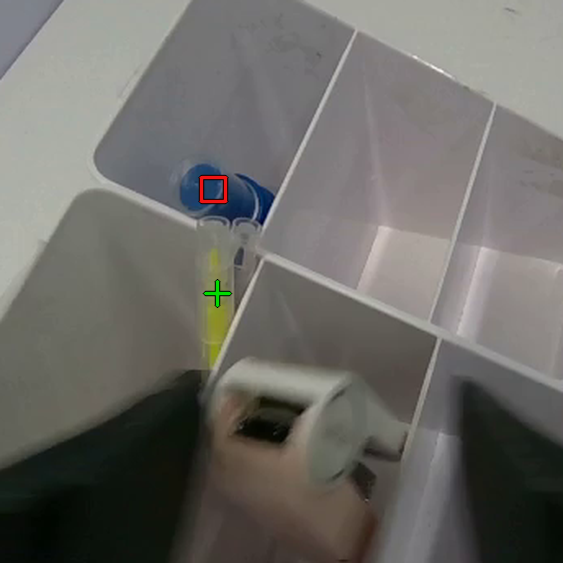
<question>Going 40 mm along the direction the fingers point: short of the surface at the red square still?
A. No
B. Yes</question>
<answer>B.</answer>
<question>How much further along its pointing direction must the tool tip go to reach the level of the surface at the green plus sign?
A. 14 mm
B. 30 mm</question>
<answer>B.</answer>
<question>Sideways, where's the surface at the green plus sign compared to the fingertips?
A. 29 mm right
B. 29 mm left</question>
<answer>B.</answer>
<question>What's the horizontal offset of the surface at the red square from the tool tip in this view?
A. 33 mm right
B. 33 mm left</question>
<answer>B.</answer>
